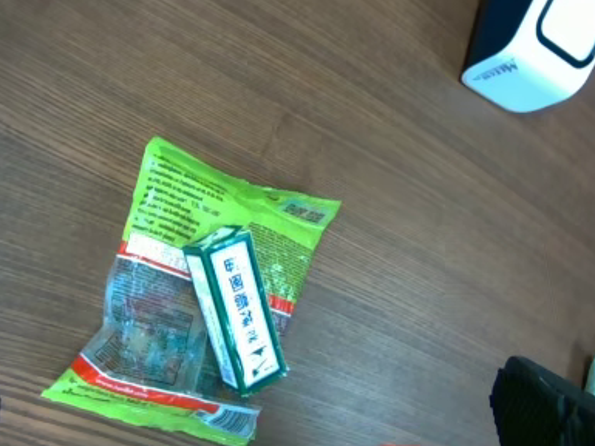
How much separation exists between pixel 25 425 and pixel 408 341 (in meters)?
0.285

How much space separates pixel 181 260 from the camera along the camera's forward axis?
0.289 m

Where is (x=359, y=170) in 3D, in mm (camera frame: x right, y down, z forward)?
(46, -41, 391)

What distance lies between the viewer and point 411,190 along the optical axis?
0.419 m

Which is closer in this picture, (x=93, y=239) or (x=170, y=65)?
(x=93, y=239)

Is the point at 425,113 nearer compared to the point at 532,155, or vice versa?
the point at 425,113

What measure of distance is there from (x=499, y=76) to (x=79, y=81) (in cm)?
32.6

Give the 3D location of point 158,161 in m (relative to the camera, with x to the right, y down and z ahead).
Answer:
(-0.081, -0.036, 0.284)

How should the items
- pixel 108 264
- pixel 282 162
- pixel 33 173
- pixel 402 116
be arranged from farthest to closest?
pixel 402 116
pixel 282 162
pixel 108 264
pixel 33 173

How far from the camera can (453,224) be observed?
0.443m

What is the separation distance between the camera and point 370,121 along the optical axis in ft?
1.297

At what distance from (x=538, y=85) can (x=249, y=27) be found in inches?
9.56

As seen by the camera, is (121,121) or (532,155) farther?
(532,155)

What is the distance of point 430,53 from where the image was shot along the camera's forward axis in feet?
1.401

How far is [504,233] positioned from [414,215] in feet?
0.356

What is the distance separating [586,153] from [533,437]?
1.729 feet

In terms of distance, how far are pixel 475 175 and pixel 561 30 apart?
0.129m

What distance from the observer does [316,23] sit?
36.9cm

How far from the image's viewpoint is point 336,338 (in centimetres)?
38.4

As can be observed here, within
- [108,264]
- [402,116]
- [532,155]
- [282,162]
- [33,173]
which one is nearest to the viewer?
[33,173]

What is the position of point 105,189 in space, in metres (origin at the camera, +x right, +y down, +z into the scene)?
(-0.117, -0.021, 0.295)

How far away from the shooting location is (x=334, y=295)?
382 millimetres

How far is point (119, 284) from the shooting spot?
0.276 m
